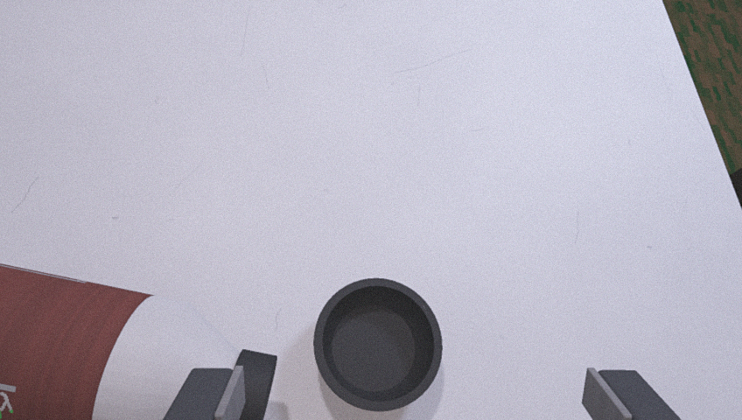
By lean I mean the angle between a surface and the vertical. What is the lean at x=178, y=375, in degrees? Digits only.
59
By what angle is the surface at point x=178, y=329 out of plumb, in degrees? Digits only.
45
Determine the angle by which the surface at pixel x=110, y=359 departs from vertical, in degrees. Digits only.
87
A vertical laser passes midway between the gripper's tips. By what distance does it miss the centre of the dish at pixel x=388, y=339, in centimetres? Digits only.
2.3
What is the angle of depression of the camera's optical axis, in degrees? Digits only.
63
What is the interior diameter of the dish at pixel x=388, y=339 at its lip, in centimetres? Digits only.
4.8
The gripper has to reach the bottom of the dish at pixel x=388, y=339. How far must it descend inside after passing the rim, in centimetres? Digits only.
1.4
